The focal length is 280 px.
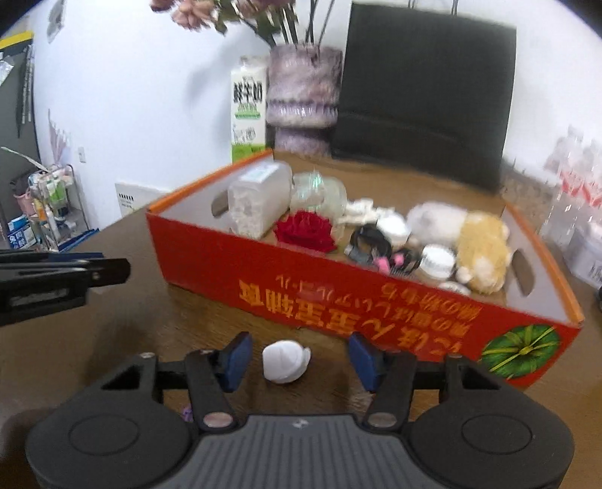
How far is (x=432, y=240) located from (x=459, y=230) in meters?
0.03

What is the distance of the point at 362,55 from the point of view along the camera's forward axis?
31.0 centimetres

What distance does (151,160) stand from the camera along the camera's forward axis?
787 millimetres

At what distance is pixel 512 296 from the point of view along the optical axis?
216 mm

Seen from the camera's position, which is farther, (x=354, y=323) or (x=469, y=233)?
(x=469, y=233)

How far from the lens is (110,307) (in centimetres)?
20.1

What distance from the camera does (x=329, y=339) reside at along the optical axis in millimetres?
191

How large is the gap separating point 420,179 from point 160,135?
78.0 cm

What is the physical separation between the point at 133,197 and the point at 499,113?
1.15 m

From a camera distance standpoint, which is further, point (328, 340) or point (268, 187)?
point (268, 187)

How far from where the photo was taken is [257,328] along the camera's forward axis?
19.6cm

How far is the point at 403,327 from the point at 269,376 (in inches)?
3.31

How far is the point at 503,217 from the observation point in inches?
10.90

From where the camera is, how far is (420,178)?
1.005 ft

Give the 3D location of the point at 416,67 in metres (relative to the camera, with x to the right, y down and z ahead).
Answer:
(0.158, -0.282, 0.287)

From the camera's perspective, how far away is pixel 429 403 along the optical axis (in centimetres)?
14.1

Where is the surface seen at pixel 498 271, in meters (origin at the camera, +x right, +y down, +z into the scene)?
(0.178, 0.000, 0.209)

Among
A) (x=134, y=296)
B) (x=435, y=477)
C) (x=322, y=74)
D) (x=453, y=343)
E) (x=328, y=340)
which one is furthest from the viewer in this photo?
(x=322, y=74)

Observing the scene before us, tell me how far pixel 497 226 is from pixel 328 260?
0.713 ft

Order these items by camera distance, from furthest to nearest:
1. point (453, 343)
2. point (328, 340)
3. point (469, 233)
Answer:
point (469, 233)
point (328, 340)
point (453, 343)

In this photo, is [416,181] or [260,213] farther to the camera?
[416,181]

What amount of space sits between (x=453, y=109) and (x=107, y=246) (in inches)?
18.95

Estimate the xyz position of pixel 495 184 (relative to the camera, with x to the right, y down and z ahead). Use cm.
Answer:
(27.8, -12.4, 31.6)
